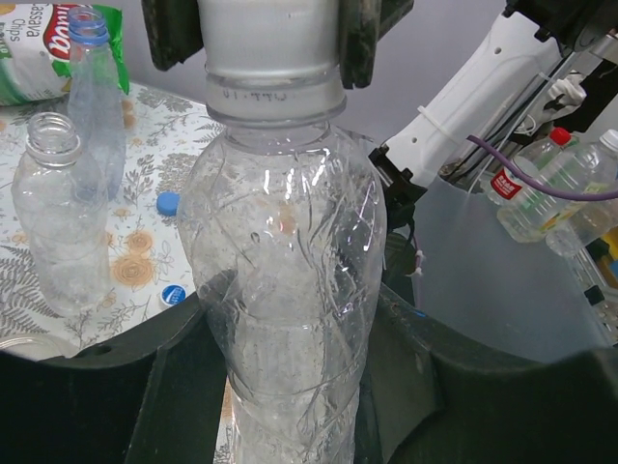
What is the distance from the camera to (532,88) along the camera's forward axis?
25.13 inches

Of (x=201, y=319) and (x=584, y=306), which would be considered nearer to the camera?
(x=201, y=319)

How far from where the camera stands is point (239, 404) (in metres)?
0.121

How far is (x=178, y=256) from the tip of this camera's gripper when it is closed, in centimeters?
34.0

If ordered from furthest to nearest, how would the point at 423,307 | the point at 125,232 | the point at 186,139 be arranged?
the point at 186,139, the point at 423,307, the point at 125,232

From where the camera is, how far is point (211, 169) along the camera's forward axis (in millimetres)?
88

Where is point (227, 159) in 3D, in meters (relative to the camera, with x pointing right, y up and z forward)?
(-0.017, 0.017, 0.086)

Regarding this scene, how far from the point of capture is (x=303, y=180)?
84mm

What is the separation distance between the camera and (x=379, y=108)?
0.740 metres

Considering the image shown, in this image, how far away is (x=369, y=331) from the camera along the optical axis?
4.48 inches

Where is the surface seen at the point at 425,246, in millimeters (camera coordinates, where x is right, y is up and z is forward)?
(204, -19, 624)

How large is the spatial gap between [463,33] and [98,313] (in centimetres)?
68.1

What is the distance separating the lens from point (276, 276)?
3.41 inches

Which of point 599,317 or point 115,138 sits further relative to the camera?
point 599,317

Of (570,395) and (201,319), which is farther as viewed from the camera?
(201,319)

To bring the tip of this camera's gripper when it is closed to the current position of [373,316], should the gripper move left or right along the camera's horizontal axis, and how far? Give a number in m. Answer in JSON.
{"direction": "right", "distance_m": 0.022}

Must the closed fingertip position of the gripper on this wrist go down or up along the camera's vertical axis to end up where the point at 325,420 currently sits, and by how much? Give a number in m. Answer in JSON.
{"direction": "down", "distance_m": 0.040}

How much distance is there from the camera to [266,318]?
0.093m

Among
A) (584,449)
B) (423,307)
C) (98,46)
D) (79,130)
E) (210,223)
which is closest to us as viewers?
(584,449)

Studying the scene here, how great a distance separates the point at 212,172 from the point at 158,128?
57.0cm

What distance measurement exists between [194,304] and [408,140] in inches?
15.53

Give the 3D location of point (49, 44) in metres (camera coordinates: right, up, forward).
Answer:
(-0.313, 0.237, 0.465)

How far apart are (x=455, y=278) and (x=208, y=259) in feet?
1.894

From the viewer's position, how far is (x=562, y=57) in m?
0.385

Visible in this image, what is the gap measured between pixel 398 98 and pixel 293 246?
0.713 m

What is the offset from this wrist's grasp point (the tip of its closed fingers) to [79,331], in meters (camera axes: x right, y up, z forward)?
(-0.214, -0.075, 0.214)

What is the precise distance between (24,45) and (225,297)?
1.789 ft
